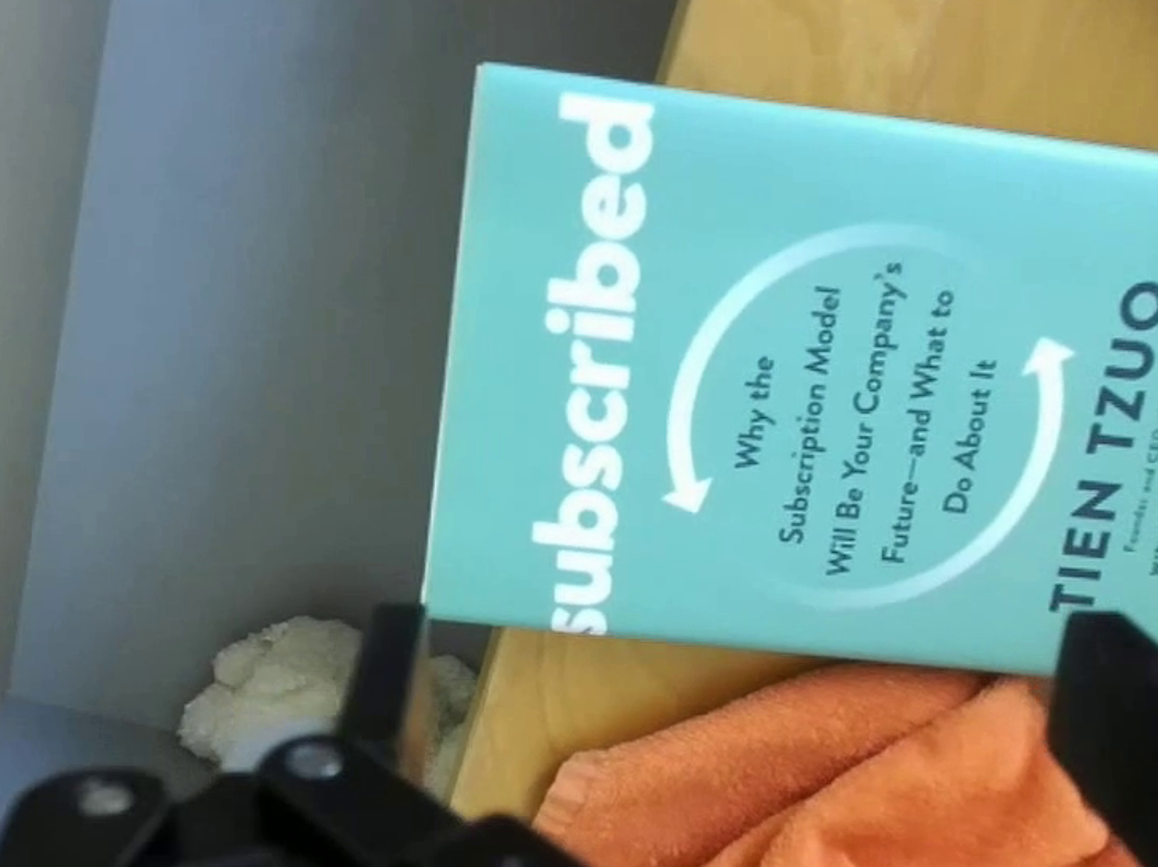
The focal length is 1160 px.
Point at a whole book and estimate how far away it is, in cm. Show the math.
Position in the image: (863, 382)
Endpoints: (830, 655), (904, 122)
Size in the image = √((904 - 830)² + (655 - 122)²) = 538 px
Physical size ≈ 15.6 cm
Distance = focal length · physical size / size in the image = 1160 · 15.6 / 538 = 33.6 cm
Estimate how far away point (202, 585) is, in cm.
62.1
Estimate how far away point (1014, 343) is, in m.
0.328
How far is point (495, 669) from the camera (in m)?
0.390
